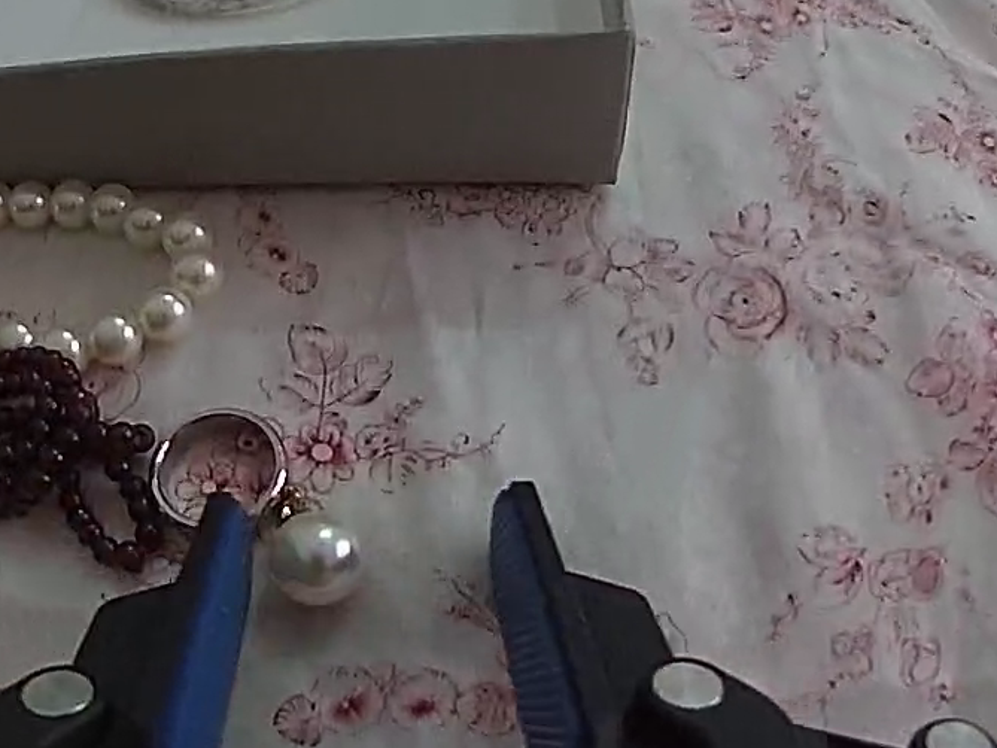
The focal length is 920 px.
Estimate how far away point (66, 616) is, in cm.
12.7
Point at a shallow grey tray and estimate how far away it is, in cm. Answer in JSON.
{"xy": [78, 131], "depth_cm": 16.9}
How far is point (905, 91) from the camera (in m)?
0.184
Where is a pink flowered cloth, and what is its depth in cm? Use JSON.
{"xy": [972, 243], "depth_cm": 15.4}
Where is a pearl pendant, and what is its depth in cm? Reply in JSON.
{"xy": [316, 556], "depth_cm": 12.2}
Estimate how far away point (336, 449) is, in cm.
14.2
